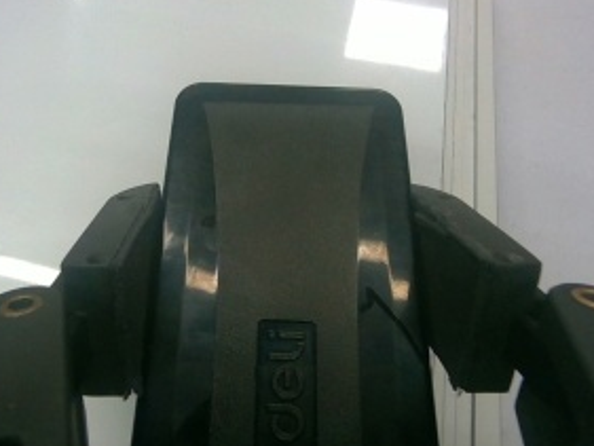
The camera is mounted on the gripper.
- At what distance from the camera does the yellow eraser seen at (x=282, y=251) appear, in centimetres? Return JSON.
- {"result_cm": null}
- What's the as-the-crow-flies distance from the spot at (x=195, y=383) to the black eraser seen at (x=286, y=277), in centimetres? Return JSON.
- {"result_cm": 2.4}
